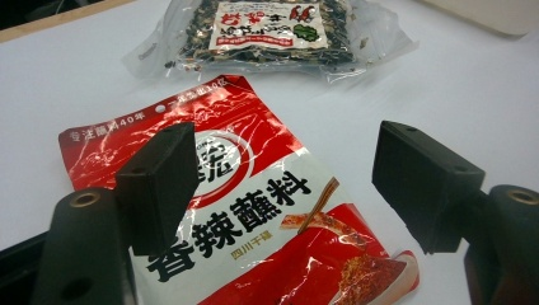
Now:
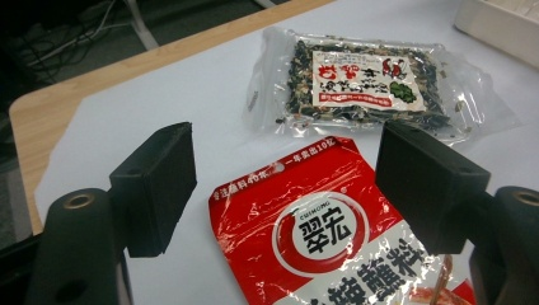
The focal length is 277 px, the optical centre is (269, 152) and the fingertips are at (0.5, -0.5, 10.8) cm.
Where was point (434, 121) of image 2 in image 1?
[334, 56]
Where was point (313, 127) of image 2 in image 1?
[205, 69]
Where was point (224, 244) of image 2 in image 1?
[79, 187]
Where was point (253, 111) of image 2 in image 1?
[145, 60]
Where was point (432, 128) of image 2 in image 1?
[331, 62]
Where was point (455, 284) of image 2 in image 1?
[331, 206]
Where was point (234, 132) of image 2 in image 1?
[122, 82]
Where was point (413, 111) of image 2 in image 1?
[314, 48]
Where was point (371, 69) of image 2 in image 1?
[278, 14]
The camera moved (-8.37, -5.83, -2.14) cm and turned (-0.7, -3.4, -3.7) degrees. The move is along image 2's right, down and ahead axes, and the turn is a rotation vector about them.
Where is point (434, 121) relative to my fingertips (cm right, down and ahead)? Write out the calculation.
Match in image 1: (334, 56)
Lens distortion: small
Without the rotation = (334, 56) rotated by (0.7, 3.4, 3.7) degrees = (358, 56)
Parallax in x = 358 - 434 = -76 px
Pixels from centre = 358 - 269 = 89 px
Depth = (focal length × move right - pixels from centre × move ahead) / parallax = (277 × (-8.37) - 89 × (-2.14)) / (-76) = (-2318.49 - (-190.46)) / (-76) = -2128.03 / (-76) = 28.0 cm
Right of the camera = (x - centre x) × depth / focal length = (434 - 269) × 28.0 / 277 = 16.7 cm
Down from the camera = (y - centre y) × depth / focal length = (121 - 152) × 28.0 / 277 = -3.1 cm
Offset = (right, down, depth) - fingertips = (16.7, -3.1, 28.0) - (0.5, -0.5, 10.8) = (16.2, -2.6, 17.2) cm
Would closing now pinch that exact spot? no
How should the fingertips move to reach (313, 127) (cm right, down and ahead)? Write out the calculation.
Match in image 1: (205, 69)
Lens distortion: small
Without the rotation = (205, 69) rotated by (0.7, 3.4, 3.7) degrees = (227, 63)
Parallax in x = 227 - 313 = -86 px
Pixels from centre = 227 - 269 = -42 px
Depth = (focal length × move right - pixels from centre × move ahead) / parallax = (277 × (-8.37) - (-42) × (-2.14)) / (-86) = (-2318.49 - 89.88) / (-86) = -2408.37 / (-86) = 28.0 cm
Right of the camera = (x - centre x) × depth / focal length = (313 - 269) × 28.0 / 277 = 4.4 cm
Down from the camera = (y - centre y) × depth / focal length = (127 - 152) × 28.0 / 277 = -2.5 cm
Offset = (right, down, depth) - fingertips = (4.4, -2.5, 28.0) - (0.5, -0.5, 10.8) = (3.9, -2.0, 17.2) cm
Would closing now pinch that exact spot? no
